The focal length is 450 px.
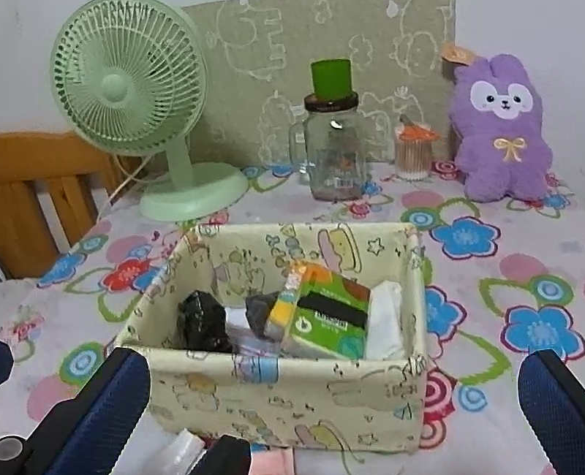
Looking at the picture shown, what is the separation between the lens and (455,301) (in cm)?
40.5

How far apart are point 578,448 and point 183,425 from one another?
0.28 m

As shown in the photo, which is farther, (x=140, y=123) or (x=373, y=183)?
(x=373, y=183)

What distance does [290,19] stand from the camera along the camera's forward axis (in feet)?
2.05

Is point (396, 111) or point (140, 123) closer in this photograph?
point (140, 123)

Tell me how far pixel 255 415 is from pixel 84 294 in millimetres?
317

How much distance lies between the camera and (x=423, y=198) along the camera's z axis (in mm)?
586

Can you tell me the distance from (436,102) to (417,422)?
0.53m

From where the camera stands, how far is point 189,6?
637 mm

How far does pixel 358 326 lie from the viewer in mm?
299

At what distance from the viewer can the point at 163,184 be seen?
27.16 inches

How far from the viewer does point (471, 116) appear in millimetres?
554

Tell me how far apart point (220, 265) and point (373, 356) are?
0.17 m

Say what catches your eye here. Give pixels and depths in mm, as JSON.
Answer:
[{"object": "purple plush rabbit", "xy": [499, 131], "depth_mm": 531}, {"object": "cream cartoon-print fabric basket", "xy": [292, 404], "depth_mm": 262}]

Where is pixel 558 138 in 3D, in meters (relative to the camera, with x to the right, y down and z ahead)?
(0.431, -0.161, 0.630)

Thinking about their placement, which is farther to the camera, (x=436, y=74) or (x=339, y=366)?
(x=436, y=74)

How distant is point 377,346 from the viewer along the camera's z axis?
0.962 feet

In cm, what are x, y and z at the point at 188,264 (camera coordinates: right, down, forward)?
(-8.7, 2.3, 36.9)
